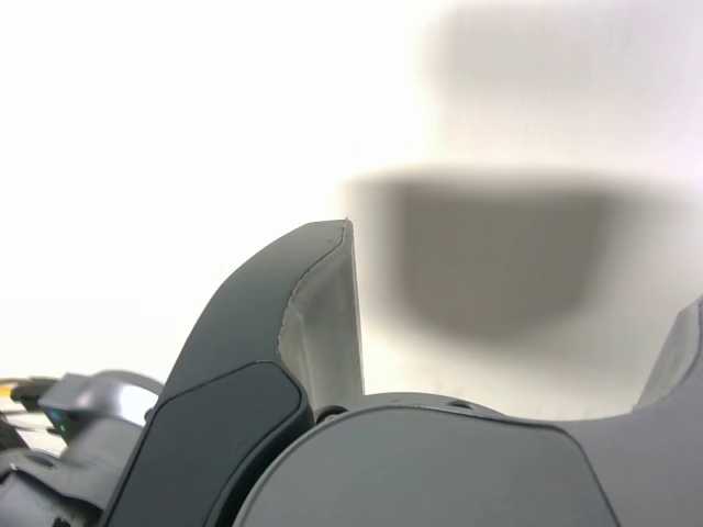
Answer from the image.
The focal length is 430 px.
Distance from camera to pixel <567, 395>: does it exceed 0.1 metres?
Yep.
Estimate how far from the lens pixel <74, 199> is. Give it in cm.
Approx. 23.5 centimetres.
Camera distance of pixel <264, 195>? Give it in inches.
Approx. 8.2 inches.
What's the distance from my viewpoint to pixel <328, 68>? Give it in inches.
Approx. 6.7 inches.
